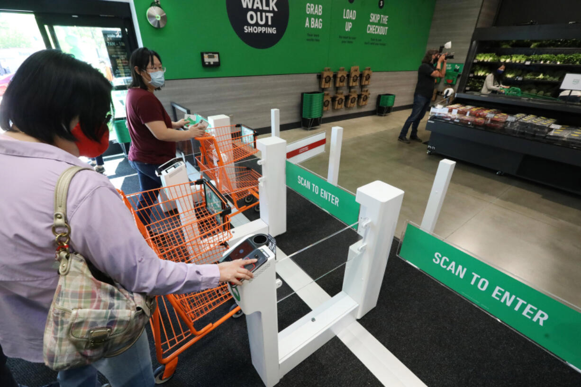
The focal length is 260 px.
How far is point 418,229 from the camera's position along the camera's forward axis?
1.37m

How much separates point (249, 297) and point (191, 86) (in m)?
4.73

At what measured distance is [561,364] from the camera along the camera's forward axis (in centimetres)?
173

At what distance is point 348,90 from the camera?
23.9 feet

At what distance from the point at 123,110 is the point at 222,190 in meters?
3.40

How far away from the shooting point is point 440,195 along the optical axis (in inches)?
86.1

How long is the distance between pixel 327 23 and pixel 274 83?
1884mm

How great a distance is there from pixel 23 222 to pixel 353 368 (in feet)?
5.95

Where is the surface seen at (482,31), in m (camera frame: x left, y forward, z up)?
(-4.05, 5.52, 3.43)

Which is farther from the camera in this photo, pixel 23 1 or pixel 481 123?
pixel 481 123

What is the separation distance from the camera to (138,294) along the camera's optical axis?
34.5 inches

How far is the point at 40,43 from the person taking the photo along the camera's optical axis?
3.80m

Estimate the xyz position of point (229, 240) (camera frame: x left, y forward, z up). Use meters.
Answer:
(0.53, 2.27, -0.41)

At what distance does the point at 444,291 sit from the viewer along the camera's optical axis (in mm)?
2242

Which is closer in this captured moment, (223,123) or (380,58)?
(223,123)

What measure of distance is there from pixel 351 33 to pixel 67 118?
7261 millimetres

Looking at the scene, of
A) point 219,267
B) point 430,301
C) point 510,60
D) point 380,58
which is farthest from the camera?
point 380,58

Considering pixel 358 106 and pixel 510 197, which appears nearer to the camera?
pixel 510 197

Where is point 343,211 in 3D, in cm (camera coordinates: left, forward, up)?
(-39, 194, -13)

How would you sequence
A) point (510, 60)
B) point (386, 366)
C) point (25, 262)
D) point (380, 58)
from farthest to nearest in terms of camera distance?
point (380, 58) > point (510, 60) > point (386, 366) > point (25, 262)

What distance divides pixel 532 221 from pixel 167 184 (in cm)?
412

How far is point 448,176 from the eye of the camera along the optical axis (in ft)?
6.84

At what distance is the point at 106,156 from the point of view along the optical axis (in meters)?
4.80
